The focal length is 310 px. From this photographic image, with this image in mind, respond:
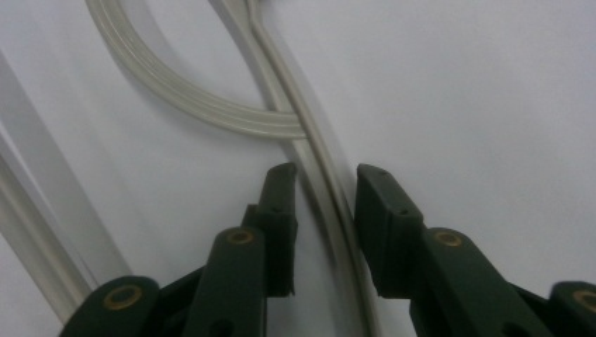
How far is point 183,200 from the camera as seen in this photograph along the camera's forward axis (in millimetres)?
93

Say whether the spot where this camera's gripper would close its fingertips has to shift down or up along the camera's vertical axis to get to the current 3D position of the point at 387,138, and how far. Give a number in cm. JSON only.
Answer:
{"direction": "up", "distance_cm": 1.9}

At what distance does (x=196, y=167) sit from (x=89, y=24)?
55 mm

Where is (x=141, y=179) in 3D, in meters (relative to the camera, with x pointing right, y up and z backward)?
(-0.047, -0.003, -0.092)

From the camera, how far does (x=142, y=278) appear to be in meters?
0.06

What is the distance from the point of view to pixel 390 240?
0.240 ft

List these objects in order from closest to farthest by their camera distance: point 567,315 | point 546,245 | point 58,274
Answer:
point 567,315 < point 58,274 < point 546,245

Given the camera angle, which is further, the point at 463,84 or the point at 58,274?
the point at 463,84

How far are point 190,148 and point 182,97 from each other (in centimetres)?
1.5

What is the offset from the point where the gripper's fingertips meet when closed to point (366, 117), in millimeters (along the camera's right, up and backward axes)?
(17, 28, -3)

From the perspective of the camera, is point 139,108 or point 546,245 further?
point 546,245

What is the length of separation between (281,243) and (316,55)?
7.4 centimetres

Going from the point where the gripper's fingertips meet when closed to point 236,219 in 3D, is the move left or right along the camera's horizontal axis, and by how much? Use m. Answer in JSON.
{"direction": "left", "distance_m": 0.028}

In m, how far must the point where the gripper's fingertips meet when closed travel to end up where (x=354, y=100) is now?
0.04

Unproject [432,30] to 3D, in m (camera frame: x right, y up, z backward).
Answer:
(0.054, 0.056, -0.121)

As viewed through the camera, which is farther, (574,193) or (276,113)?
(574,193)

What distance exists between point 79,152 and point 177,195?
0.105 ft

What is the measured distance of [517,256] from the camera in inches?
4.01

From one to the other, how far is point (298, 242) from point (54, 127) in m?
0.08

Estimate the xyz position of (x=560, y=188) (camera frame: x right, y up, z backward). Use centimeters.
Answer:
(10.3, -0.8, -11.9)

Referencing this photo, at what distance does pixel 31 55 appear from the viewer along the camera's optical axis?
91mm

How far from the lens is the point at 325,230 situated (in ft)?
0.32

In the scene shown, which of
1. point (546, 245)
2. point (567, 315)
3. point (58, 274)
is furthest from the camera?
point (546, 245)

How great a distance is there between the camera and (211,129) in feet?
0.31

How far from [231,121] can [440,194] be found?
0.240 feet

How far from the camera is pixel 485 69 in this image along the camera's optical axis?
122mm

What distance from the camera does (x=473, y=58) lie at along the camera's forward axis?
122mm
